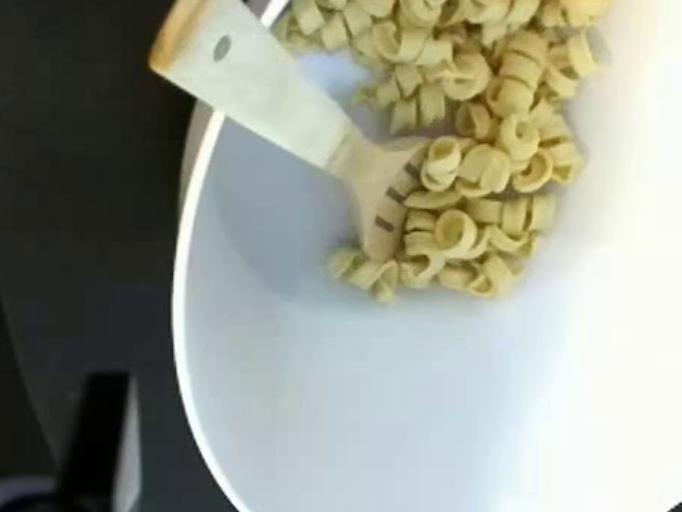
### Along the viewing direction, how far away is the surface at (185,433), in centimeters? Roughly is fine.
53

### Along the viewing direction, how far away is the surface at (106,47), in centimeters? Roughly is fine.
44

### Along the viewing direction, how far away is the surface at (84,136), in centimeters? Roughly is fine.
45

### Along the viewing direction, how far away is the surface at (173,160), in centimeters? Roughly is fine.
47

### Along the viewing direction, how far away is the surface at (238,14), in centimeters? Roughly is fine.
26

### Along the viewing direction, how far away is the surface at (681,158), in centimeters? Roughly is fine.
48

